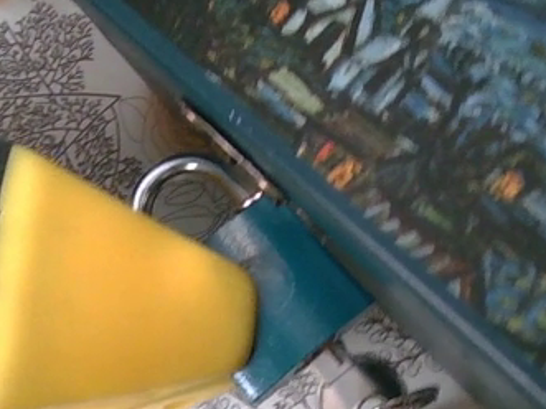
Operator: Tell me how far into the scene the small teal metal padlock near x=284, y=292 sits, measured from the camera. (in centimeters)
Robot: About 9.5cm.
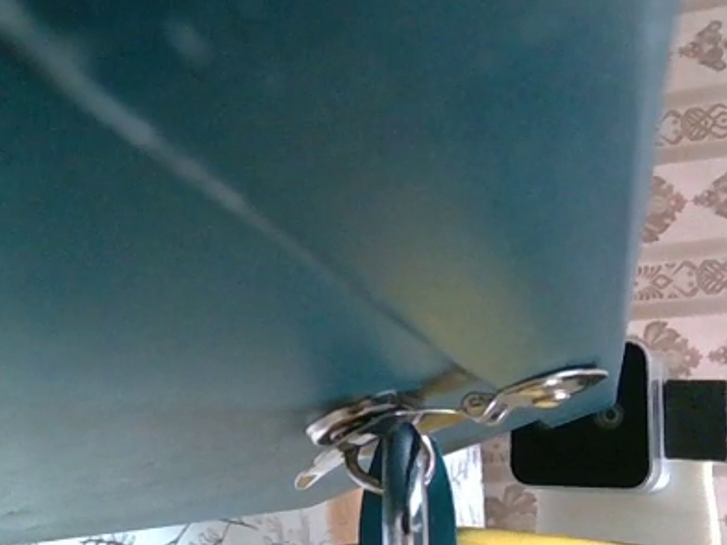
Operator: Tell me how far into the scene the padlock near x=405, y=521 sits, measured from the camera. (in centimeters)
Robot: About 7.9cm.
